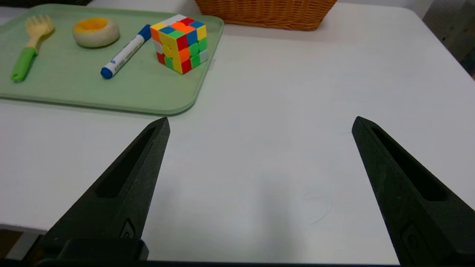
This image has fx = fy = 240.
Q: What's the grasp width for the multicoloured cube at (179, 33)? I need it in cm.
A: Roughly 7.6 cm
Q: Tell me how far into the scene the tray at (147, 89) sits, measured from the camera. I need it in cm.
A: Roughly 32.4 cm
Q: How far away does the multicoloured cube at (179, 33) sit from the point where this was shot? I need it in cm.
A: Roughly 31.2 cm
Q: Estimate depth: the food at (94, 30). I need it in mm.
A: Roughly 374 mm
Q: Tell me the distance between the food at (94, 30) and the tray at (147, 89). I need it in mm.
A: Roughly 154 mm
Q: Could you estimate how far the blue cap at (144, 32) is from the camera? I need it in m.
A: Roughly 0.399 m
